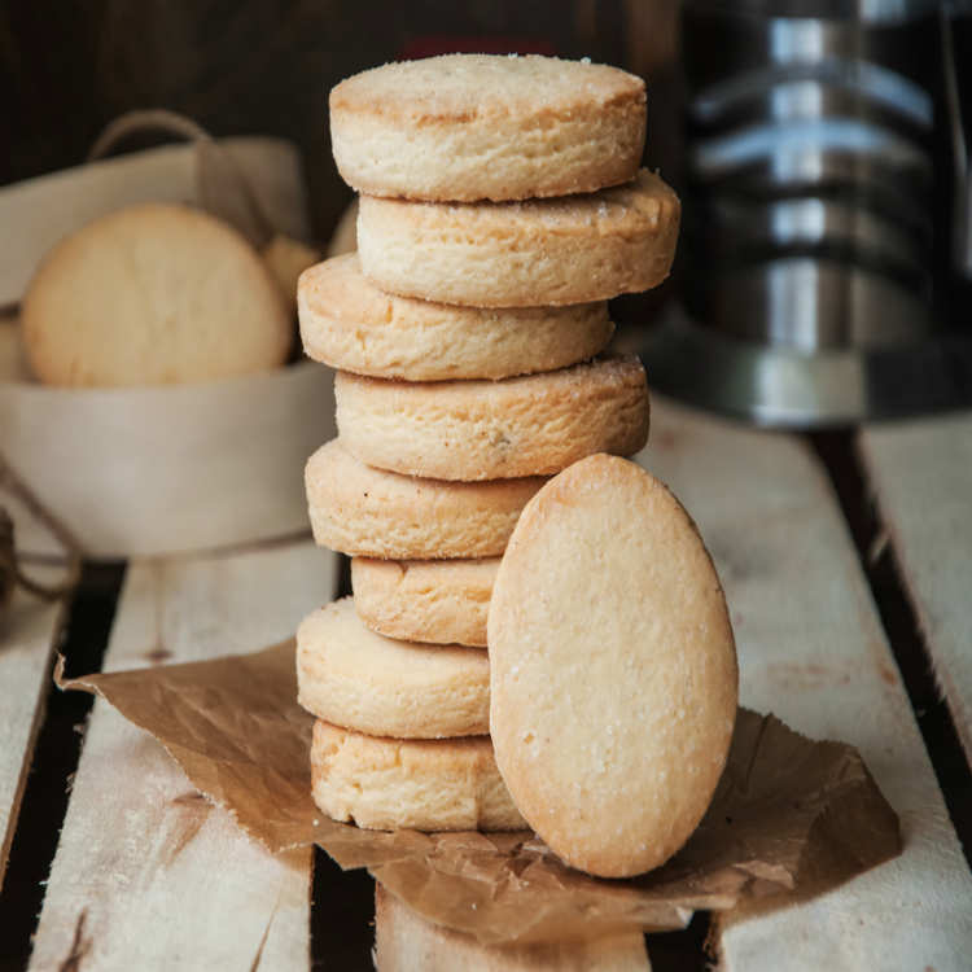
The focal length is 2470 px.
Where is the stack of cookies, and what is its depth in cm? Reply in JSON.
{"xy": [463, 397], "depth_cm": 45.5}
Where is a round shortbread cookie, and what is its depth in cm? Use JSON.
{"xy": [609, 669], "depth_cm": 44.1}
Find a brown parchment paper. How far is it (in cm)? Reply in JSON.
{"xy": [516, 879], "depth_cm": 45.0}
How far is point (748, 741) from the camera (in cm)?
50.1
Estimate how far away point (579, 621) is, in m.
0.44
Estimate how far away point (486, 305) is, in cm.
44.6
